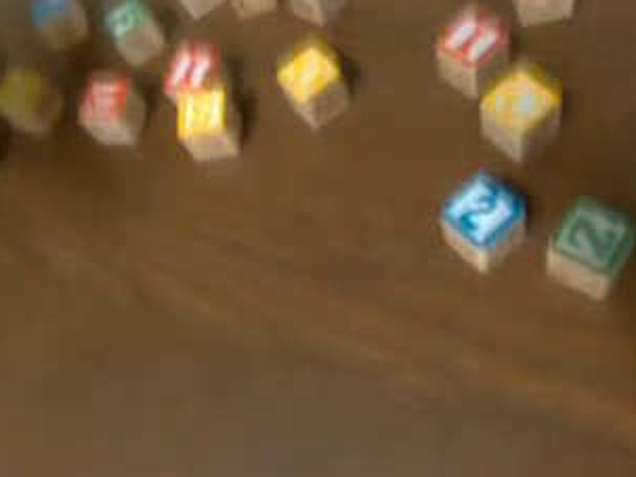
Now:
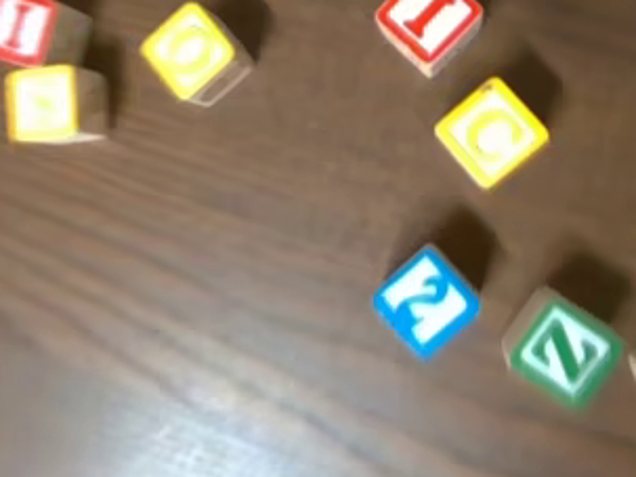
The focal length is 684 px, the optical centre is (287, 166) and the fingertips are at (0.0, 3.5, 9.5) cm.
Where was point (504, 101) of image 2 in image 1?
[528, 82]
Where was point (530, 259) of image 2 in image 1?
[559, 202]
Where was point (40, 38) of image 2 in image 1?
[204, 78]
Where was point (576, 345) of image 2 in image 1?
[600, 233]
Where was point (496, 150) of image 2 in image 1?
[523, 111]
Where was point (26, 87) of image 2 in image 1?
[191, 102]
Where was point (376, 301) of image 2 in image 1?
[442, 217]
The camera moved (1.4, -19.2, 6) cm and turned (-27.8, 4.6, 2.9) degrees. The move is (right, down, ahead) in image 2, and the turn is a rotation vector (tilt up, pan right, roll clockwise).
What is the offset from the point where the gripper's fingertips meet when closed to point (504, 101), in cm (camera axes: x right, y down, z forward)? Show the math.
In image 1: (528, 82)
Lens distortion: small
Corrected for the turn = (528, 82) rotated by (27.8, -4.6, -2.9) degrees = (495, -315)
Shift in y = -315 - 101 = -416 px
Pixels from centre = -315 - 166 = -481 px
Depth = (focal length · move down - pixels from centre · move ahead) / shift = (684 · (-19.2) - (-481) · 6) / (-416) = (-13132.8 - (-2886)) / (-416) = -10246.8 / (-416) = 24.6 cm
Right of the camera = (x - centre x) · depth / focal length = (504 - 287) · 24.6 / 684 = 7.8 cm
Down from the camera = (y - centre y) · depth / focal length = (101 - 166) · 24.6 / 684 = -2.3 cm
Offset = (right, down, depth) - fingertips = (7.8, -2.3, 24.6) - (0.0, 3.5, 9.5) = (7.8, -5.8, 15.1) cm
Between the fingers? no
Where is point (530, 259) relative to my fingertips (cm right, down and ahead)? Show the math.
In image 1: (559, 202)
Lens distortion: small
Corrected for the turn = (559, 202) rotated by (27.8, -4.6, -2.9) degrees = (513, -160)
Shift in y = -160 - 259 = -419 px
Pixels from centre = -160 - 166 = -326 px
Depth = (focal length · move down - pixels from centre · move ahead) / shift = (684 · (-19.2) - (-326) · 6) / (-419) = (-13132.8 - (-1956)) / (-419) = -11176.8 / (-419) = 26.7 cm
Right of the camera = (x - centre x) · depth / focal length = (530 - 287) · 26.7 / 684 = 9.5 cm
Down from the camera = (y - centre y) · depth / focal length = (259 - 166) · 26.7 / 684 = 3.6 cm
Offset = (right, down, depth) - fingertips = (9.5, 3.6, 26.7) - (0.0, 3.5, 9.5) = (9.5, 0.1, 17.2) cm
Between the fingers? no
